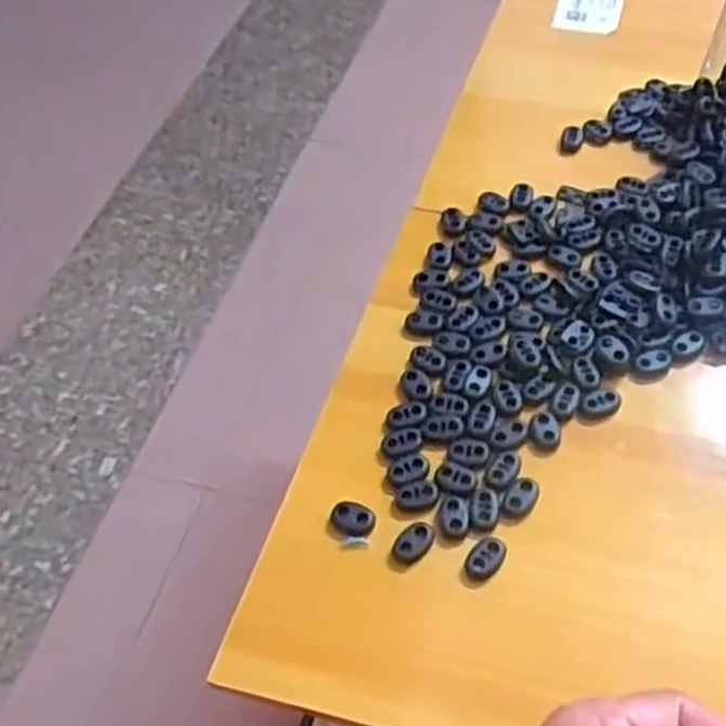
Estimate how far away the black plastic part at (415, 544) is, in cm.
39.3
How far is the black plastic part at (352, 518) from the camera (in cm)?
40.0
